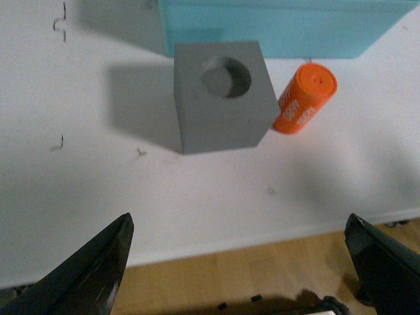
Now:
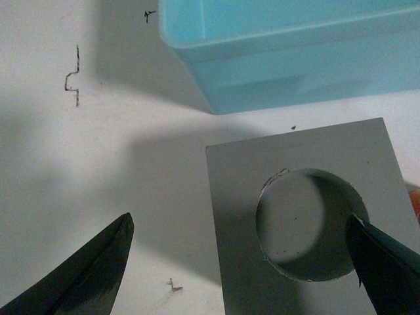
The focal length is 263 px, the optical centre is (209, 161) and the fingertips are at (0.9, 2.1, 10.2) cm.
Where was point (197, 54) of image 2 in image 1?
out of view
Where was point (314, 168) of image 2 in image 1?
[227, 57]
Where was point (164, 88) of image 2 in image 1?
[133, 37]
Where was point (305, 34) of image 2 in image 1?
out of view
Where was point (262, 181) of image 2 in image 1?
[202, 60]
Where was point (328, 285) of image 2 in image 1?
[235, 99]
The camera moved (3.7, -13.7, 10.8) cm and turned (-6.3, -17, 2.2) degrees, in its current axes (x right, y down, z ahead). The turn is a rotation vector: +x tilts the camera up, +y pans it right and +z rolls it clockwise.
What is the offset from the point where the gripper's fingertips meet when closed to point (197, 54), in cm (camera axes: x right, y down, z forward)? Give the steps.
In image 1: out of view, so can't triangulate
Depth: about 13.2 cm
Right of the camera = (x - centre x) * depth / focal length = (197 - 209) * 13.2 / 263 = -0.6 cm
Down from the camera = (y - centre y) * depth / focal length = (54 - 161) * 13.2 / 263 = -5.4 cm
Offset = (right, down, depth) - fingertips = (-0.6, -5.4, 13.2) - (0.9, 2.1, 10.2) = (-1.5, -7.5, 3.0) cm
Between the fingers? no
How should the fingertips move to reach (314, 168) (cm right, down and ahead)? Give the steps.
In image 1: (227, 57)
Lens distortion: small
Without the rotation = (227, 57) rotated by (6.3, 17, -2.2) degrees = (308, 11)
Disparity in y = 11 - 168 = -157 px
Pixels from centre = 11 - 161 = -150 px
Depth = (focal length * move down - pixels from centre * move ahead) / disparity = (263 * (-13.7) - (-150) * 10.8) / (-157) = (-3603.1 - (-1620)) / (-157) = -1983.1 / (-157) = 12.6 cm
Right of the camera = (x - centre x) * depth / focal length = (314 - 209) * 12.6 / 263 = 5.0 cm
Down from the camera = (y - centre y) * depth / focal length = (168 - 161) * 12.6 / 263 = 0.3 cm
Offset = (right, down, depth) - fingertips = (5.0, 0.3, 12.6) - (0.9, 2.1, 10.2) = (4.1, -1.8, 2.4) cm
Between the fingers? no
